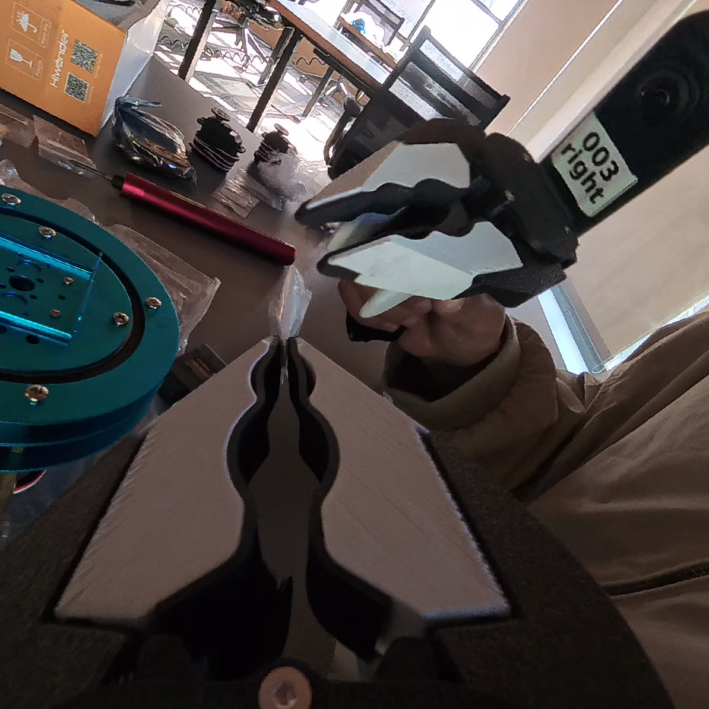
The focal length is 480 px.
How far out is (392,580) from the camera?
0.220 feet

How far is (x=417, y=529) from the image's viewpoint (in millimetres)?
76

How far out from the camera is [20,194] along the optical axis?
18.9 cm

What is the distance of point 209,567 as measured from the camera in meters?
0.065

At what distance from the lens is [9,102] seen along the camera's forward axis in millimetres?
363

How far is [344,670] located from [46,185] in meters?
0.362

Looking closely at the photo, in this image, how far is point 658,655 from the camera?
9.33 inches

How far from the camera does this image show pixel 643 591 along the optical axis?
274mm

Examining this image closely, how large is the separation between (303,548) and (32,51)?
41.5 cm

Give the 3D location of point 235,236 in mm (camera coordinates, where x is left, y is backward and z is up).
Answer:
(111, -419, 102)

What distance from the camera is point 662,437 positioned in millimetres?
351

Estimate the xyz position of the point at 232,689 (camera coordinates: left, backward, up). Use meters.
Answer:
(0.014, -0.049, -0.037)

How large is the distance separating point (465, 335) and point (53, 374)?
22.4 centimetres

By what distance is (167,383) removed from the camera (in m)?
0.254

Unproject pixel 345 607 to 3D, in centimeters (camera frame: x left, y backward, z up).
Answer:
(0.2, -6.9, -3.8)
